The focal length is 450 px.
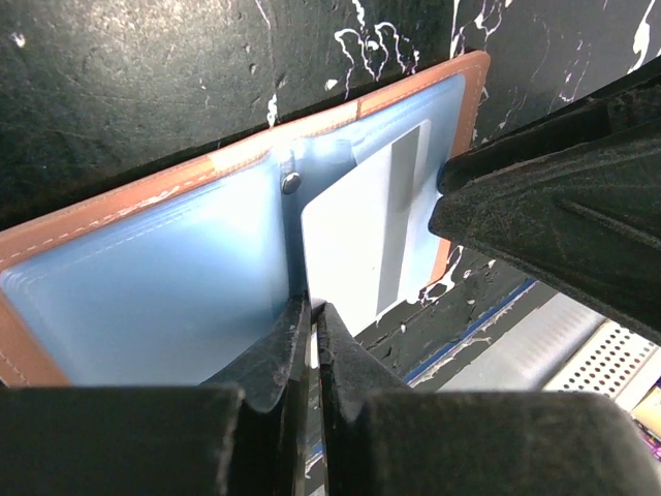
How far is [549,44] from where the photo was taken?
0.565 ft

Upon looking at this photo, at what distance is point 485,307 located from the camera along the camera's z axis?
30.9 cm

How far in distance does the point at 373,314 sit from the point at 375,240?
0.135ft

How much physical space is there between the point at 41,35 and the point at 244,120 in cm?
4.3

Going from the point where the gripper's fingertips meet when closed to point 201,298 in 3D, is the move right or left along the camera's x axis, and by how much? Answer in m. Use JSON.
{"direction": "left", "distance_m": 0.028}

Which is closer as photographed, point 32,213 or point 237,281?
point 32,213

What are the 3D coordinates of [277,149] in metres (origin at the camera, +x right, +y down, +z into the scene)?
(-0.013, -0.024, 0.111)

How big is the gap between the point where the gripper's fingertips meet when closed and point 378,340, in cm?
9.1

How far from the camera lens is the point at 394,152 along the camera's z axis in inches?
5.41

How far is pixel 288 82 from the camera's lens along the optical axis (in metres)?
0.106

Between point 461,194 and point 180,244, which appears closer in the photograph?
point 180,244

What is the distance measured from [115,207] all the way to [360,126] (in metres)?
0.067

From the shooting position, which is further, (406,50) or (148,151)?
(406,50)

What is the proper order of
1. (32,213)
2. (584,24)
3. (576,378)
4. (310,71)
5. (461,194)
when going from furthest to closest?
(576,378), (584,24), (461,194), (310,71), (32,213)

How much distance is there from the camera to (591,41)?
0.192 m

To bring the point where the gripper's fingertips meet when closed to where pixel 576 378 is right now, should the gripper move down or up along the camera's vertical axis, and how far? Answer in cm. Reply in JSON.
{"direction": "down", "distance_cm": 18.7}

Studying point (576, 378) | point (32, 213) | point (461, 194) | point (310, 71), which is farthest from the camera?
point (576, 378)

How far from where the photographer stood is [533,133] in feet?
0.486

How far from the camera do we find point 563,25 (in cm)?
17.1

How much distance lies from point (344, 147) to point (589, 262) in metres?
0.075

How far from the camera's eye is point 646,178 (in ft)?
0.360

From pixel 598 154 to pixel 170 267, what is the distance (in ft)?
0.350

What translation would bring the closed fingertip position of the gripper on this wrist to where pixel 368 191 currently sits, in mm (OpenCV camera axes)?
(18, -37, -11)

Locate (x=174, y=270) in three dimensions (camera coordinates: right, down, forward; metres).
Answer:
(-0.038, 0.005, 0.106)

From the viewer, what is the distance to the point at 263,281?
0.129 m

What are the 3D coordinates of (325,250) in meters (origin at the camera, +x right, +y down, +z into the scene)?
(-0.002, 0.001, 0.137)

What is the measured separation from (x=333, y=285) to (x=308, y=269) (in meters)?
0.017
